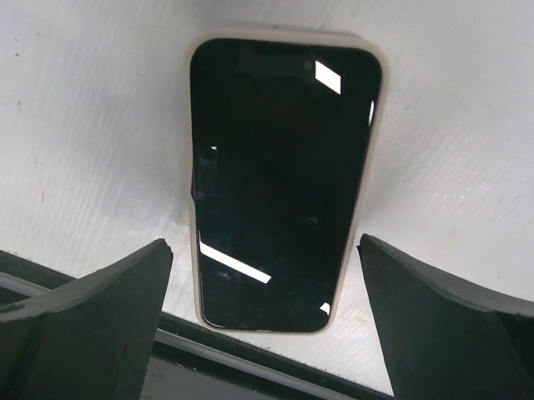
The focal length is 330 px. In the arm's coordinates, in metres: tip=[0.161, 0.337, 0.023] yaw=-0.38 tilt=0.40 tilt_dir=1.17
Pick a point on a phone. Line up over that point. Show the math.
Phone: pixel (284, 110)
Spot straight below the gripper: (265, 238)
Error right in the picture ≈ 0.008 m
Error up in the picture ≈ 0.059 m
Picture right, in the arm's axes = (cos(yaw), sin(yaw)) = (cos(-0.38), sin(-0.38)) = (0.929, -0.371)
Picture up, in the arm's axes = (-sin(yaw), cos(yaw)) = (0.371, 0.929)
Move = error right * picture right + error up * picture up = 0.008 * (0.929, -0.371) + 0.059 * (0.371, 0.929) = (0.029, 0.052) m
Goal = tip + move = (0.161, 0.337) + (0.029, 0.052) = (0.190, 0.389) m
Distance to move = sqrt(0.029^2 + 0.052^2) = 0.060 m
Lined up to begin with (within 0.02 m)? 0.060 >= 0.02, so no
